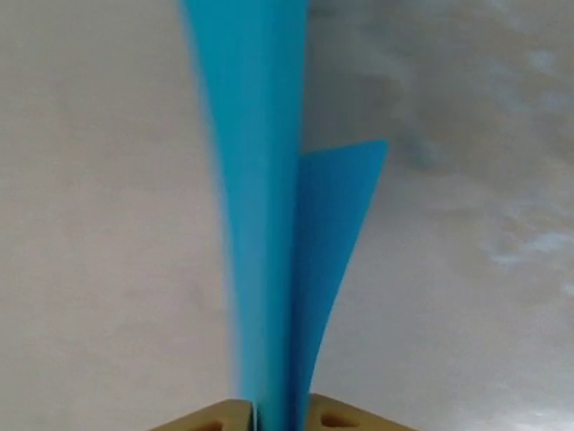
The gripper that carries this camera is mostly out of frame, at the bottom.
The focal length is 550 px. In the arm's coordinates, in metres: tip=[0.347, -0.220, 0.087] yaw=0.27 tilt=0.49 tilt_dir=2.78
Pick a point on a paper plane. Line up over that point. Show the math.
Paper plane: at (257, 97)
Going straight down, the gripper lands at: (365, 302)
Error right in the image ≈ -0.034 m
Error up in the image ≈ 0.057 m
Image right, in the arm's axes = (cos(yaw), sin(yaw)) = (cos(0.27), sin(0.27)) = (0.964, 0.267)
Image up, in the arm's axes = (-sin(yaw), cos(yaw)) = (-0.267, 0.964)
Move = error right · image right + error up · image up = -0.034 · (0.964, 0.267) + 0.057 · (-0.267, 0.964) = (-0.048, 0.046) m
New position = tip + move = (0.347, -0.220) + (-0.048, 0.046) = (0.299, -0.174) m
Length of the move = √((-0.048)² + 0.046²) = 0.066 m
Already lined up (within 0.02 m)? 0.066 ≥ 0.02, so no
